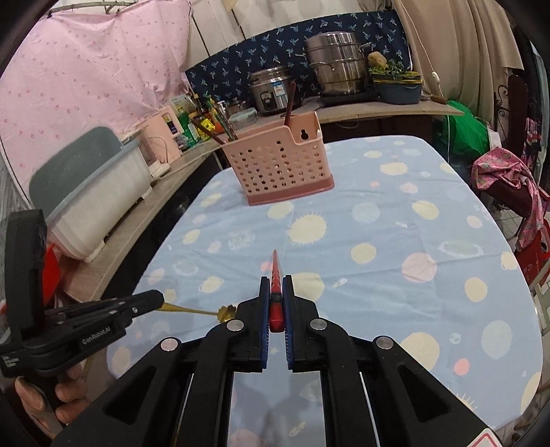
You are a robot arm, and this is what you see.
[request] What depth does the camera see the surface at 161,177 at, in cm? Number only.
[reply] 70.1
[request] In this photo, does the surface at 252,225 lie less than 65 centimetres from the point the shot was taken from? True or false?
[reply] True.
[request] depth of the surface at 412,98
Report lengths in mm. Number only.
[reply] 632
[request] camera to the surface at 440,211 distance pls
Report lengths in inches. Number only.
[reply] 10.4
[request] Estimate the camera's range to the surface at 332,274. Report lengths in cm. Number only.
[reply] 26.4
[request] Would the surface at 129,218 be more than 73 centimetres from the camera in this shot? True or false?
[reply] False.
